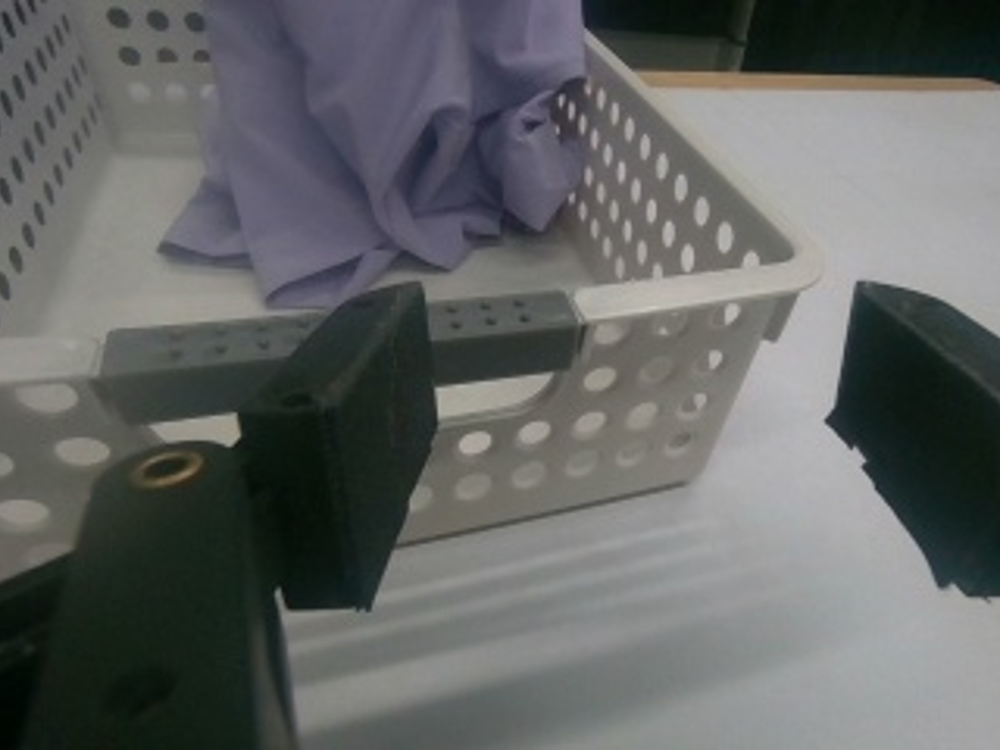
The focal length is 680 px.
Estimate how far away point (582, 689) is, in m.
0.163
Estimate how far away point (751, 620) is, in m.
0.183
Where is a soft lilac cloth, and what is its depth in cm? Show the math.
Location: (385, 145)
Endpoints: (204, 153), (579, 153)
Span in the image = 579 - 204 = 375 px
Actual span ~ 14.5 cm
Depth = focal length * actual span / span in the image = 680 * 14.5 / 375 = 26.3 cm
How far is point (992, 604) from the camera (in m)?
0.198
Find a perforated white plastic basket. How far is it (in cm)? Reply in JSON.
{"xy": [76, 85], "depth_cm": 28.5}
